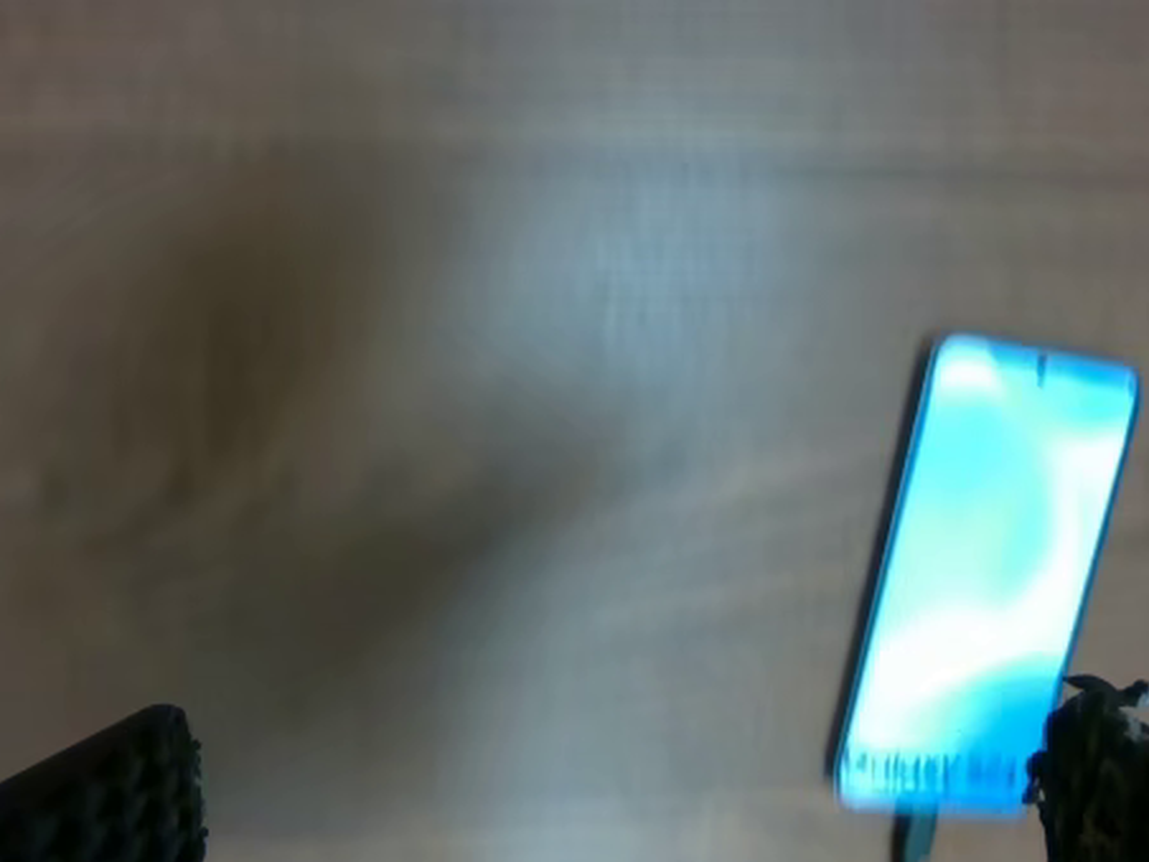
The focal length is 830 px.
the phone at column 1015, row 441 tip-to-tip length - 159 mm
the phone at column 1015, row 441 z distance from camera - 263 mm
